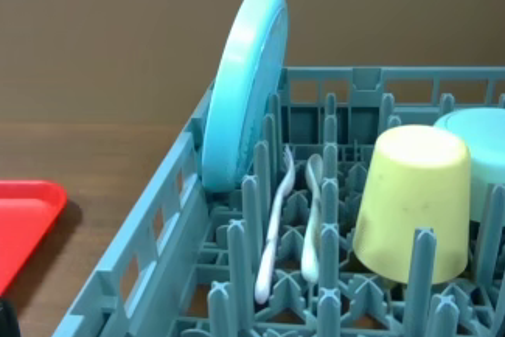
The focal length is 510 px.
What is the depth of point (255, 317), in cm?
32.2
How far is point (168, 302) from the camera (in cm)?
31.6
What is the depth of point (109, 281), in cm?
24.3
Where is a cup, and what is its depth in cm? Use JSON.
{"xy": [415, 194], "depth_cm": 29.9}
